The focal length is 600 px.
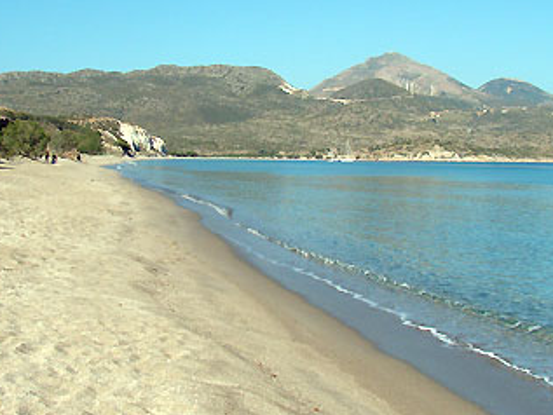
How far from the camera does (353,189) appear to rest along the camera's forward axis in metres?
51.1

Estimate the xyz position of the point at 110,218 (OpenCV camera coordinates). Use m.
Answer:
(-5.90, 0.40, 21.01)

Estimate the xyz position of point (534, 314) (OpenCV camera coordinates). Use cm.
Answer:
(502, 208, 1206)

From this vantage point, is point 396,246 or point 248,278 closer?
point 248,278

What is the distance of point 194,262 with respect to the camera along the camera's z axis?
1523cm

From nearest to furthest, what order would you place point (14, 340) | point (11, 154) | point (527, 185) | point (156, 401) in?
point (156, 401) → point (14, 340) → point (11, 154) → point (527, 185)

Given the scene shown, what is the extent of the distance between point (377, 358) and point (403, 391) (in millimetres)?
1248

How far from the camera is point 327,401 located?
679cm

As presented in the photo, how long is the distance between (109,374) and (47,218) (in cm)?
1266

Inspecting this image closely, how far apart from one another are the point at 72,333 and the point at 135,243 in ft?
30.1

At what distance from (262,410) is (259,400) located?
267mm

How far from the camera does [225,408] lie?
5.85 meters

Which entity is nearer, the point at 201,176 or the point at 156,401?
the point at 156,401

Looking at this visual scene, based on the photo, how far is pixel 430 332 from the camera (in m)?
10.5

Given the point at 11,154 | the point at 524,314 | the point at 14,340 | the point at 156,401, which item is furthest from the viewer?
the point at 11,154

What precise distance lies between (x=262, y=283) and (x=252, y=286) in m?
0.56

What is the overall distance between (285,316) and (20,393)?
610cm

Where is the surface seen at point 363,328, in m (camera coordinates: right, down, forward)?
(1.49, 2.09, 10.54)

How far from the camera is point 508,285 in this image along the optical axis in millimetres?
14697

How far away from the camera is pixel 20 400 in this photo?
16.9 ft

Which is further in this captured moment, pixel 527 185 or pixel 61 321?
pixel 527 185

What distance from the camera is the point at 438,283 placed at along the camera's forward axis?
1458 centimetres

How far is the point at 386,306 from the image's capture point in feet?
40.1
